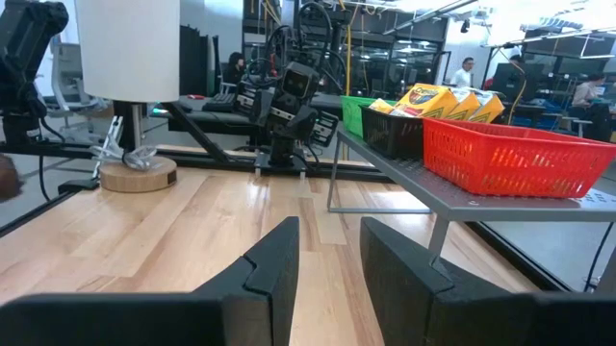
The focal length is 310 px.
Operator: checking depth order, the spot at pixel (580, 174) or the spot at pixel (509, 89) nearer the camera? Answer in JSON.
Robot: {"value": "spot at pixel (580, 174)"}
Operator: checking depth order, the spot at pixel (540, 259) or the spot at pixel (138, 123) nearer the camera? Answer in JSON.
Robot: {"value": "spot at pixel (540, 259)"}
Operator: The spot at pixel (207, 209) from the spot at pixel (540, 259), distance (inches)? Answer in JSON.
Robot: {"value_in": 21.8}
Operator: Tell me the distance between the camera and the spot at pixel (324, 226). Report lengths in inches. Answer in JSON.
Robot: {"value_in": 21.1}
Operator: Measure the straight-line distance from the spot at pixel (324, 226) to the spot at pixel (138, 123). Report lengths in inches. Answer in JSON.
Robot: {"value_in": 16.5}
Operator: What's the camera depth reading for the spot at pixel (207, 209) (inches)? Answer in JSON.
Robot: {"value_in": 21.5}
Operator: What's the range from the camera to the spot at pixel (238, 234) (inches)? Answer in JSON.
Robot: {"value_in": 18.8}
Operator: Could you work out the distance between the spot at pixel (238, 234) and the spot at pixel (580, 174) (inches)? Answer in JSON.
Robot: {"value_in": 16.4}
